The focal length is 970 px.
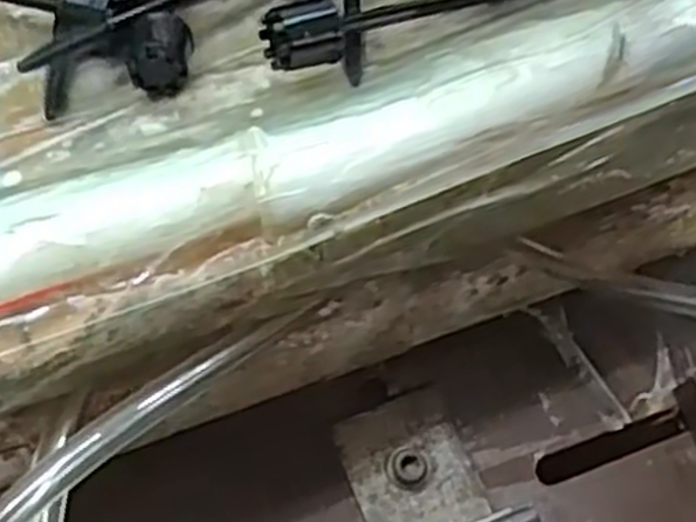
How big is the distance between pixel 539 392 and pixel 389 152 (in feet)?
0.36

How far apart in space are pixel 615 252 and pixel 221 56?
149 mm

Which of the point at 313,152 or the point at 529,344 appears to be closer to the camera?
the point at 313,152

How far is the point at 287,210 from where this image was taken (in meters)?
0.21

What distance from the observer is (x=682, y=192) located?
0.34 metres

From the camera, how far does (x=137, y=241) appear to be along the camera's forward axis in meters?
0.20

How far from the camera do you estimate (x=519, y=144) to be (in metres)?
0.22

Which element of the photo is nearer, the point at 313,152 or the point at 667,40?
the point at 313,152

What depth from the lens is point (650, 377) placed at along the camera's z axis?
294 mm

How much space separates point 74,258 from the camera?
20.1cm

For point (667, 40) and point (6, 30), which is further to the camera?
point (6, 30)

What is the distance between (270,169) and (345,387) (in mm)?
101

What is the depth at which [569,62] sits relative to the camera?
22.5 cm

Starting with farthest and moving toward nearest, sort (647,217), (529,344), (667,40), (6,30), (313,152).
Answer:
(647,217) → (529,344) → (6,30) → (667,40) → (313,152)

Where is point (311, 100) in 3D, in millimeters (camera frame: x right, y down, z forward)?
(-8, -37, 229)

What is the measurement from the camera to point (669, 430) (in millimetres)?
289

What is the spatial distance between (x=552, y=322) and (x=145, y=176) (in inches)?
5.70

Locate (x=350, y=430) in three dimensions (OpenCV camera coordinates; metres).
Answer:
(0.001, 0.050, 0.278)

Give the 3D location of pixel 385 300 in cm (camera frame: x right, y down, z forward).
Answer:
(1.3, 1.3, 31.5)

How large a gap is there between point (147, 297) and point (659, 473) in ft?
0.55

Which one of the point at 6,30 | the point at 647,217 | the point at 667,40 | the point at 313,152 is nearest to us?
the point at 313,152

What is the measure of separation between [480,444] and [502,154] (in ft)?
0.33

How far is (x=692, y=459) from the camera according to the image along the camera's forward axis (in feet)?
0.94
